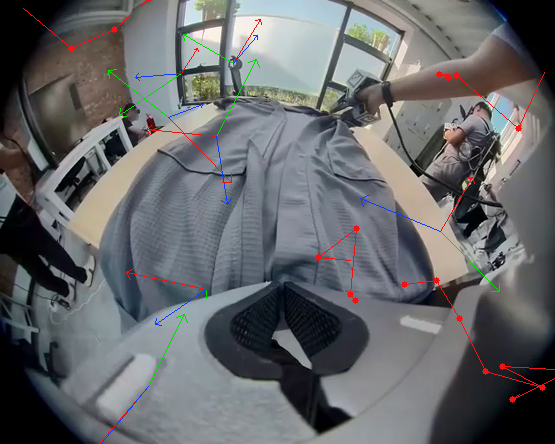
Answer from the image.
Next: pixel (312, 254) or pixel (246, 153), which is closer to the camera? That would be pixel (312, 254).
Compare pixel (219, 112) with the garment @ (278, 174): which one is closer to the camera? The garment @ (278, 174) is nearer.
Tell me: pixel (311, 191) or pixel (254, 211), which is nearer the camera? That's pixel (254, 211).
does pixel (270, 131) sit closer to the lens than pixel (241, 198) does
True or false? false
